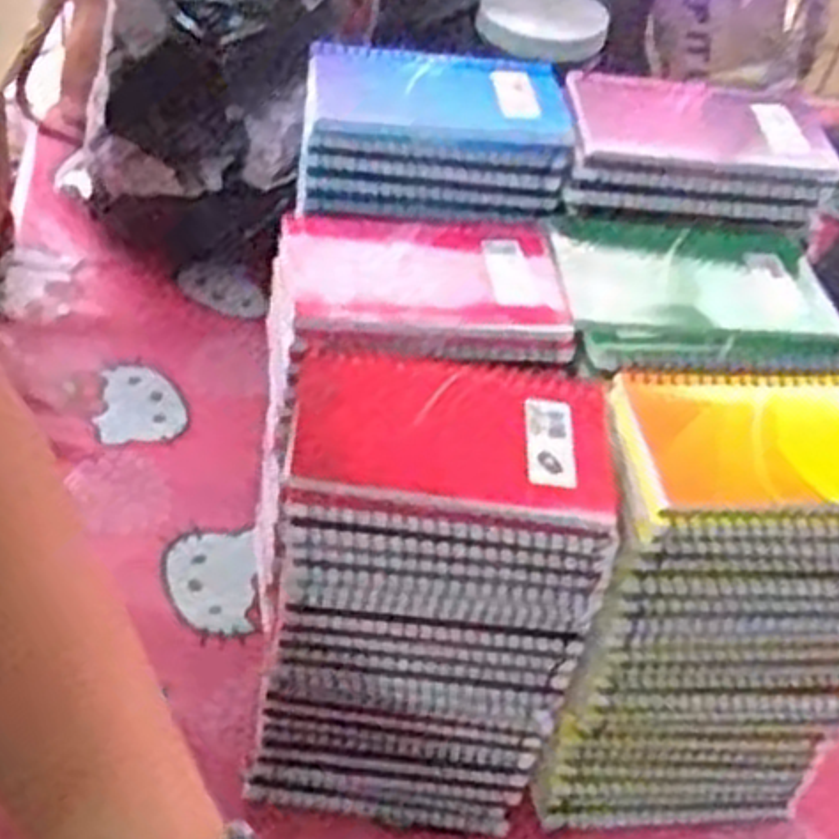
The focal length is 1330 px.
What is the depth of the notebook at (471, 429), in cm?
55.9
